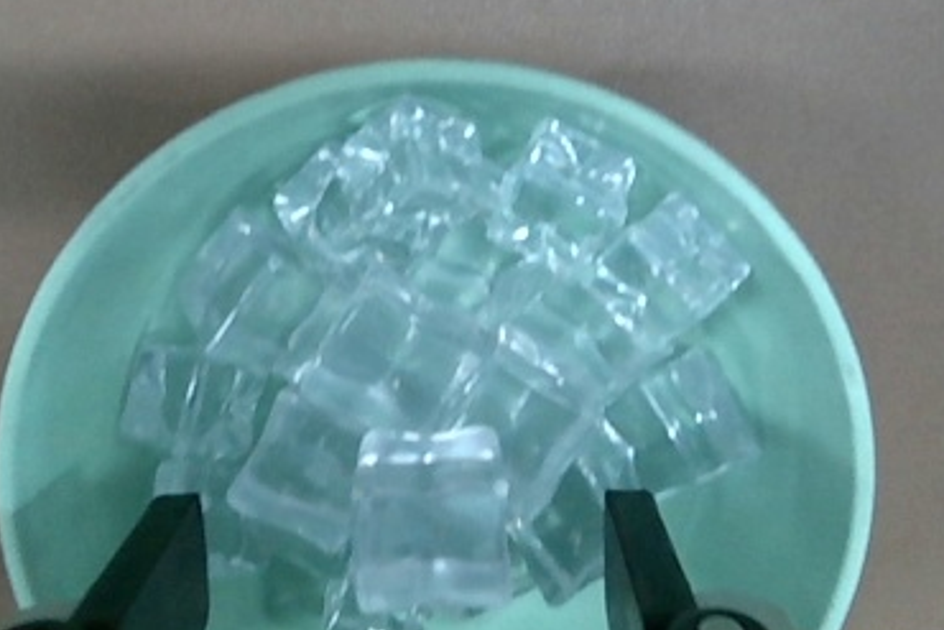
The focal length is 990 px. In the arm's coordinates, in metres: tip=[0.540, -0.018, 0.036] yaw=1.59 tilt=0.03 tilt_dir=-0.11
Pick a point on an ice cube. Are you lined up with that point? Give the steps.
Ice cube: at (429, 490)
Spot straight below the gripper: (406, 497)
Offset right in the picture ≈ 0.004 m
Offset up in the picture ≈ 0.001 m
Picture right, in the arm's axes = (cos(yaw), sin(yaw)) = (cos(1.59), sin(1.59)) = (-0.019, 1.000)
Picture up, in the arm's axes = (-sin(yaw), cos(yaw)) = (-1.000, -0.019)
Move = offset right · picture right + offset up · picture up = 0.004 · (-0.019, 1.000) + 0.001 · (-1.000, -0.019) = (-0.001, 0.004) m
Target = tip + move = (0.540, -0.018) + (-0.001, 0.004) = (0.539, -0.014) m
Distance to move = √((-0.001)² + 0.004²) = 0.004 m
Lined up (within 0.02 m)? 0.004 < 0.02, so yes
